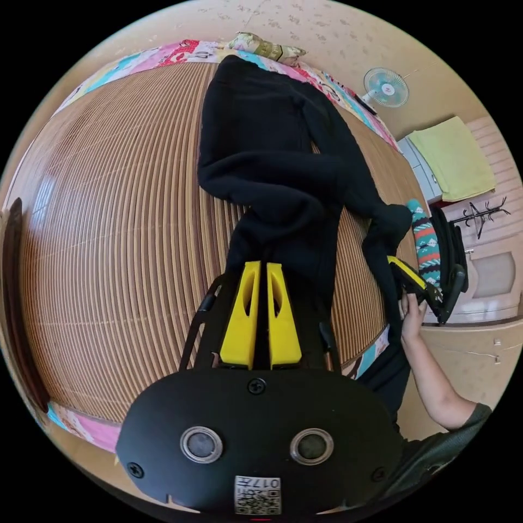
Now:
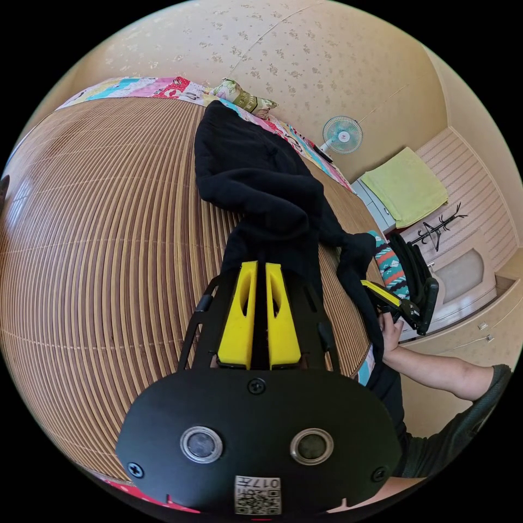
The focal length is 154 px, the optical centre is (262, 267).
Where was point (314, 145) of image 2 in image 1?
[354, 94]
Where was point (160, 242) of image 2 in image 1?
[173, 225]
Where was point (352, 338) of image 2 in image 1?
[365, 319]
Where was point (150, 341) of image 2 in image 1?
[167, 313]
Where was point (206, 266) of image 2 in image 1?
[217, 243]
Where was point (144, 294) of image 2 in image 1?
[162, 275]
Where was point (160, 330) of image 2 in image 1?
[176, 305]
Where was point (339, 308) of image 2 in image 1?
[357, 285]
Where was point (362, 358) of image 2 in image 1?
[372, 340]
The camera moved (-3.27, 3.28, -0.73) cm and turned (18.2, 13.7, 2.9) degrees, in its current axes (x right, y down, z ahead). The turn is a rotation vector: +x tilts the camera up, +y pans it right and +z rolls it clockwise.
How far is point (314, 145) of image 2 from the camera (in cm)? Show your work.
Same point in image 1: (354, 94)
Lens distortion: too large to triangulate
Estimated depth ≈ 126.1 cm
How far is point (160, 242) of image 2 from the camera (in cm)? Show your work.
Same point in image 1: (173, 225)
Lens distortion: too large to triangulate
Estimated depth ≈ 14.7 cm
